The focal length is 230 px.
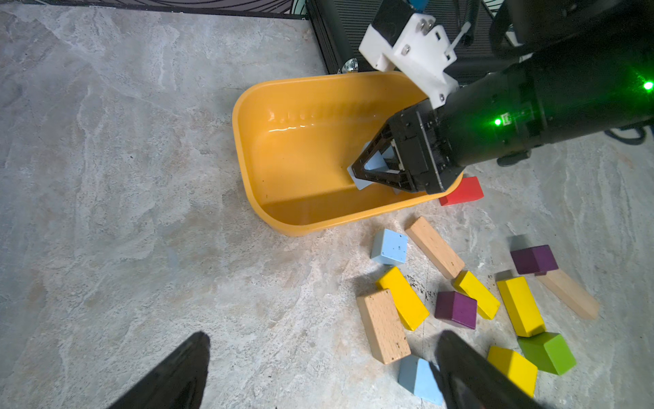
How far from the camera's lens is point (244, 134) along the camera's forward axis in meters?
0.250

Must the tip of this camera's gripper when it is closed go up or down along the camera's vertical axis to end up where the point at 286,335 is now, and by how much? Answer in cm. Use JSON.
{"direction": "down", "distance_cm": 7.1}

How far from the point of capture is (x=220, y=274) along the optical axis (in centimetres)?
24.2

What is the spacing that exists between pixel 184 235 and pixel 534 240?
459 millimetres

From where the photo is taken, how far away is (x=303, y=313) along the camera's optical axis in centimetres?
24.4

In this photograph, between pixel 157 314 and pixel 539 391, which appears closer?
pixel 157 314

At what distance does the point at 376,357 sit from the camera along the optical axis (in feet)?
0.754

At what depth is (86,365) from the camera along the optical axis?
0.200 metres

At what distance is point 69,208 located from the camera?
237 millimetres

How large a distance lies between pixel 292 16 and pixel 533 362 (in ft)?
1.918

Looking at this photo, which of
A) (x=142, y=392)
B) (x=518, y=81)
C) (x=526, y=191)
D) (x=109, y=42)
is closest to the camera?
(x=142, y=392)

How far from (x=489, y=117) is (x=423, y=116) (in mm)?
41

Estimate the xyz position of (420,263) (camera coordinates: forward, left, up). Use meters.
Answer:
(0.285, -0.121, -0.064)

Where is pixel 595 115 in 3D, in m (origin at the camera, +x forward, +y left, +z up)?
(0.120, -0.143, 0.046)

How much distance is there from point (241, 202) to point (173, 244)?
80 mm

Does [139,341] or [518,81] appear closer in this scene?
[518,81]

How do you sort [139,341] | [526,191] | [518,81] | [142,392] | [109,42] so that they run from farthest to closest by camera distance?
1. [526,191]
2. [109,42]
3. [139,341]
4. [518,81]
5. [142,392]

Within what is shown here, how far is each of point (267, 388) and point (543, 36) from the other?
311 millimetres

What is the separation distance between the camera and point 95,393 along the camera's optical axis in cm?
19.5

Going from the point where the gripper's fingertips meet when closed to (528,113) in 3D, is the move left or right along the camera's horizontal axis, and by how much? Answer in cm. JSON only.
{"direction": "right", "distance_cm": 12.3}

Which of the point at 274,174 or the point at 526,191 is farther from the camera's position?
the point at 526,191

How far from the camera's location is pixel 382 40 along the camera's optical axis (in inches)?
7.41

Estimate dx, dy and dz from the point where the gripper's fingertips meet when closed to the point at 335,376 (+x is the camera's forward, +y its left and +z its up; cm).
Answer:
(13.5, -1.2, -10.8)

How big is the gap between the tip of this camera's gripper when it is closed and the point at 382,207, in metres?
0.150

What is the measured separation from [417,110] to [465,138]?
0.127 ft

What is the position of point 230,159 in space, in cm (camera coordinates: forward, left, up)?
(28.6, 11.5, 5.6)

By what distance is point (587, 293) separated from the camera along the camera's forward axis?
314 millimetres
